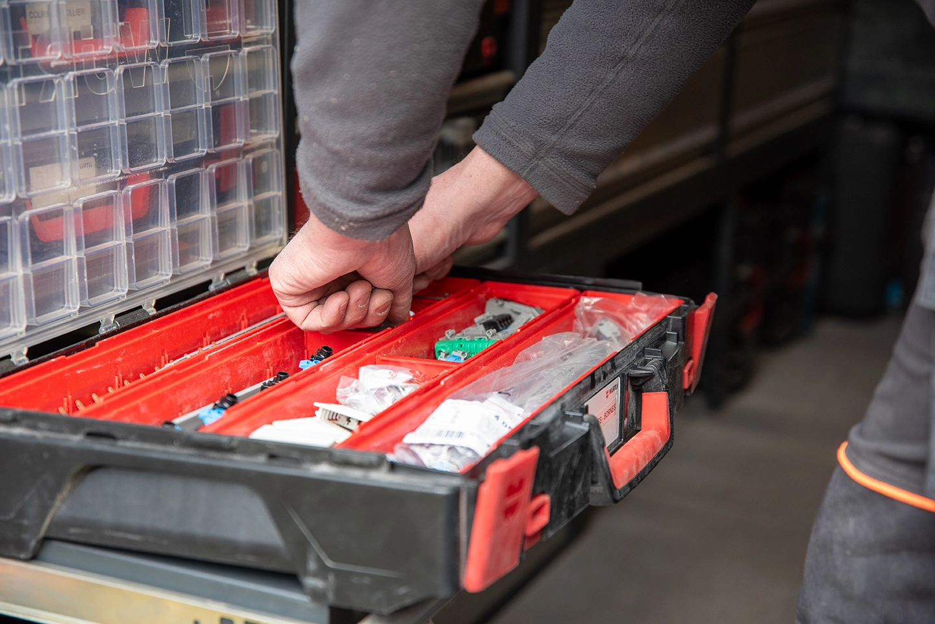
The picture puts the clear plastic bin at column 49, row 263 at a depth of 95.6 cm.
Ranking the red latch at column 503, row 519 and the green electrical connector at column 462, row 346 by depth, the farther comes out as the green electrical connector.
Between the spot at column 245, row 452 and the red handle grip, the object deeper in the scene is the red handle grip.
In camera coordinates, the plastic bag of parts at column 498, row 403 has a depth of 89.4 cm.
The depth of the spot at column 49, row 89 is 92.6 cm.
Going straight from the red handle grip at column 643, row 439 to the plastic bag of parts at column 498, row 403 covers 10.3 cm.
